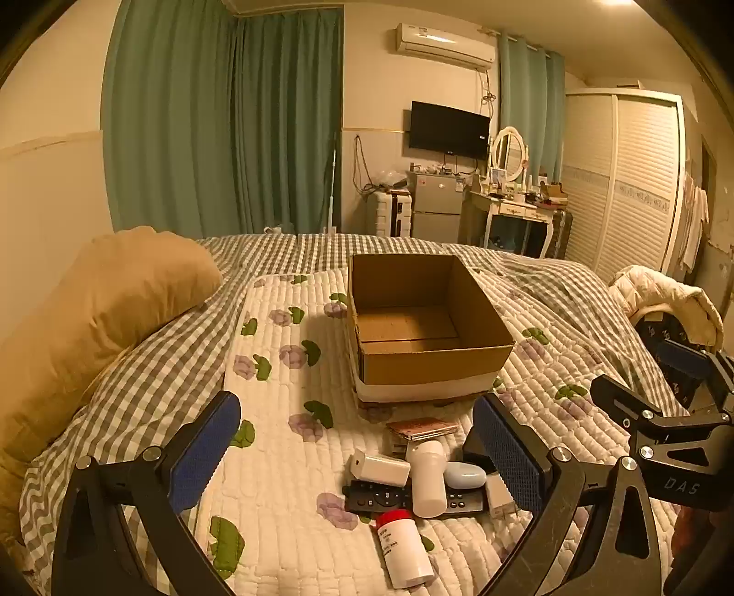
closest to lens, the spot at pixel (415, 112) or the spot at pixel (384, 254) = spot at pixel (384, 254)
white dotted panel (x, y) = No white dotted panel in this image.
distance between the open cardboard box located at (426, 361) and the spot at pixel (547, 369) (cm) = 21.3
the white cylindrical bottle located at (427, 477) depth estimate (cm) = 23.6
